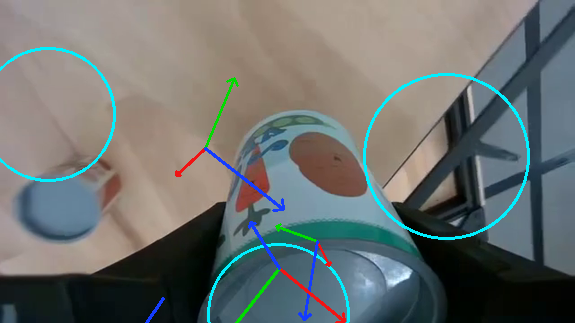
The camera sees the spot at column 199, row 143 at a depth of 30.3 centimeters.
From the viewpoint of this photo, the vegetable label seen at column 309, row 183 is 7.6 centimeters away.
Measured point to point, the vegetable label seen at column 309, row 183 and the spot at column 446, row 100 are 14.7 centimeters apart.
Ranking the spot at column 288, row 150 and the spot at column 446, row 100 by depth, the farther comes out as the spot at column 446, row 100.
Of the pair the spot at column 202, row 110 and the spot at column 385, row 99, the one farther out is the spot at column 202, row 110.
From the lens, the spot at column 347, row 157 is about 9.5 centimeters away.
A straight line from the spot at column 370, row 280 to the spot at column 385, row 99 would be 12.4 centimeters long.
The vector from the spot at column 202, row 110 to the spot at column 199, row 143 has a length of 3.4 centimeters.
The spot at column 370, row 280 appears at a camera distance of 7.6 centimeters.
